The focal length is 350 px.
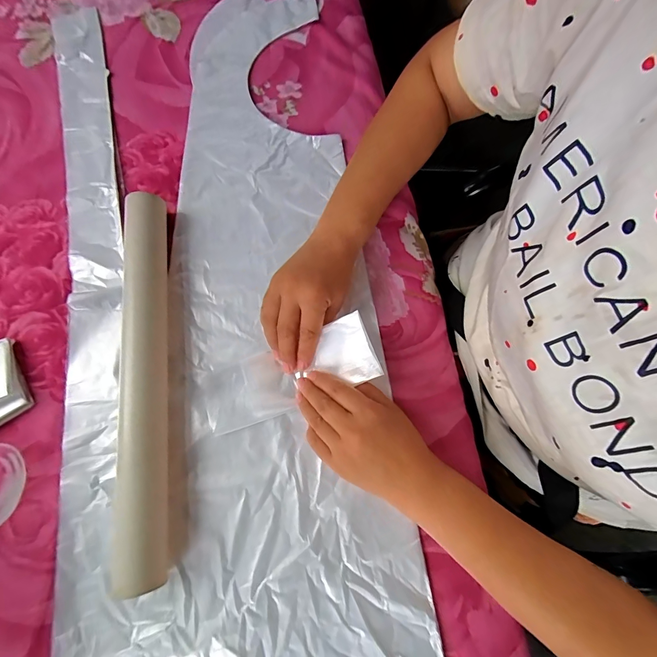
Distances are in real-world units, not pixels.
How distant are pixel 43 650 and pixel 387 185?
489mm

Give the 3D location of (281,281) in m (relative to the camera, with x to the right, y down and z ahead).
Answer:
(-0.043, -0.043, 0.316)

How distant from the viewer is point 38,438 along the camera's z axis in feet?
1.051

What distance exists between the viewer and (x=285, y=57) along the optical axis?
0.454 meters

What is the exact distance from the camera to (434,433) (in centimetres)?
33.0

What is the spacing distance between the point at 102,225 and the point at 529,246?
1.373ft

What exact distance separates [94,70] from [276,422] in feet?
1.630

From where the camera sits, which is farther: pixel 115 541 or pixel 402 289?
pixel 402 289

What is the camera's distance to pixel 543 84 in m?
0.236

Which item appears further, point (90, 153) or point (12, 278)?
point (90, 153)

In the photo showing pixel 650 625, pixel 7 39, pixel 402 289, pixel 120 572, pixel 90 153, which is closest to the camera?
pixel 650 625

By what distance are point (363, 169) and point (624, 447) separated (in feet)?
0.958

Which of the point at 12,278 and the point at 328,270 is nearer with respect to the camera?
the point at 328,270

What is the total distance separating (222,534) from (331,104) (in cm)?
48.9

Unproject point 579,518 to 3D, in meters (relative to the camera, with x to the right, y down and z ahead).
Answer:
(0.275, 0.208, 0.377)

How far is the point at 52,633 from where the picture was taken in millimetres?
277

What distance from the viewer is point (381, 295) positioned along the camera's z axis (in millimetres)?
366

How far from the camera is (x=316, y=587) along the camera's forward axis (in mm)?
291

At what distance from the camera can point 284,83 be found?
437 mm

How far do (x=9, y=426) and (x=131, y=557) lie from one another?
0.591 feet

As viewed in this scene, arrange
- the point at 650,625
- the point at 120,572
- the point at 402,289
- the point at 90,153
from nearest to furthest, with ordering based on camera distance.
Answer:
1. the point at 650,625
2. the point at 120,572
3. the point at 402,289
4. the point at 90,153

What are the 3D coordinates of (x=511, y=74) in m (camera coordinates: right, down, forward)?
(0.134, -0.187, 0.254)

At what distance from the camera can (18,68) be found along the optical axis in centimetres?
43.8
